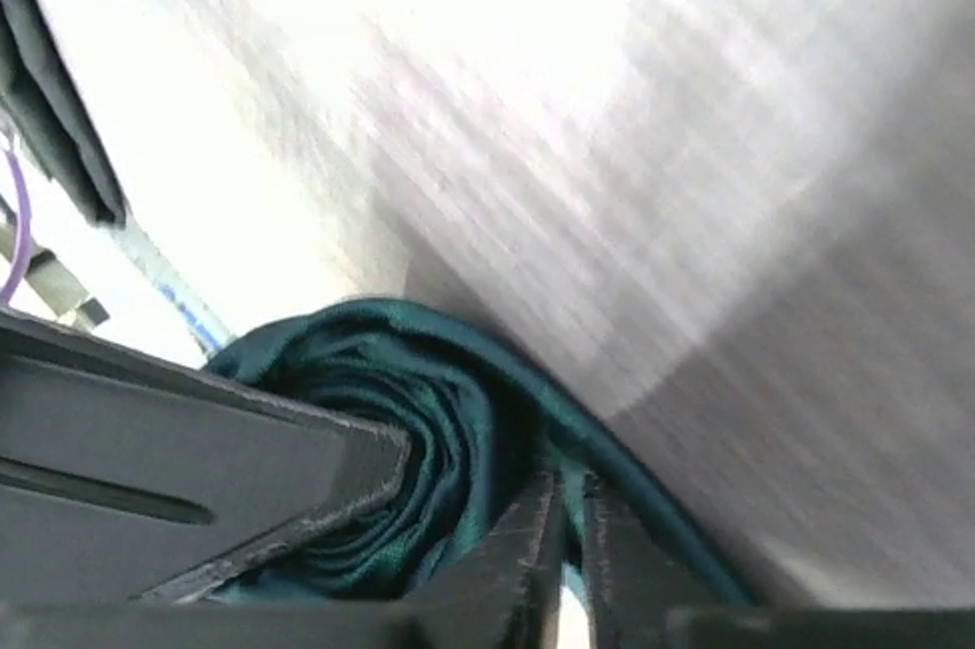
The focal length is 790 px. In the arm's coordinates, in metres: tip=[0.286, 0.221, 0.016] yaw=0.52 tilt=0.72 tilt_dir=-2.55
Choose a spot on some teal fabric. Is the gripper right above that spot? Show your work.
Teal fabric: at (490, 420)
Going straight down, the gripper lands at: (569, 492)
Error right in the picture ≈ -0.015 m
Error up in the picture ≈ 0.013 m
Picture right, in the arm's axes = (cos(yaw), sin(yaw)) = (cos(0.52), sin(0.52)) = (0.868, 0.497)
Picture up, in the arm's axes = (-sin(yaw), cos(yaw)) = (-0.497, 0.868)
Move = error right × picture right + error up × picture up = -0.015 × (0.868, 0.497) + 0.013 × (-0.497, 0.868) = (-0.019, 0.004) m
Goal = tip + move = (0.286, 0.221) + (-0.019, 0.004) = (0.267, 0.225) m
Length of the move = √((-0.019)² + 0.004²) = 0.019 m
Lined up (within 0.02 m)? 0.019 < 0.02, so yes
